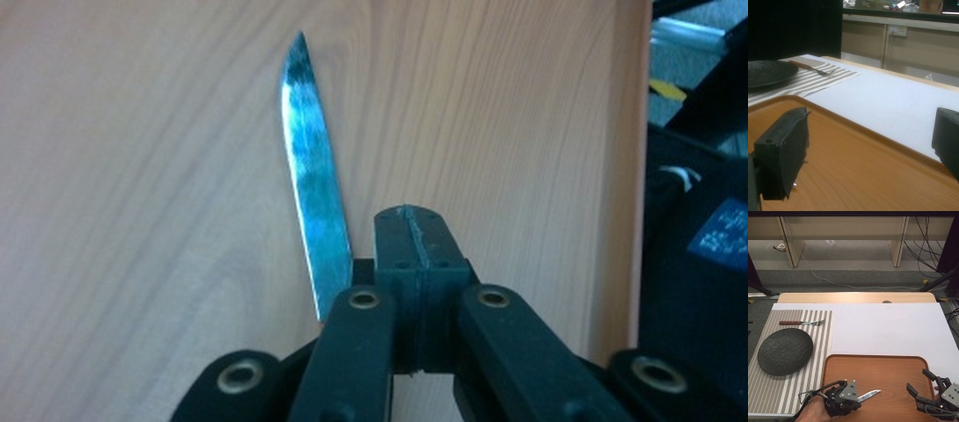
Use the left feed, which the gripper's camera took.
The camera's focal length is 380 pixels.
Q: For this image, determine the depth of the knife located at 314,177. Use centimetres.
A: Looks like 13.5 cm.
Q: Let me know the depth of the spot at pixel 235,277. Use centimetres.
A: That's 12.4 cm.
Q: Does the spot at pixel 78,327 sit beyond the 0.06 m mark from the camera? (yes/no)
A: Yes.
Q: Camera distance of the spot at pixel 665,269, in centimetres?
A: Its depth is about 19.0 cm.
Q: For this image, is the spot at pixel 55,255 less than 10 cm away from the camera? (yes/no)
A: No.
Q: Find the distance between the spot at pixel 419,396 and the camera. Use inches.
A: 4.3 in, roughly.
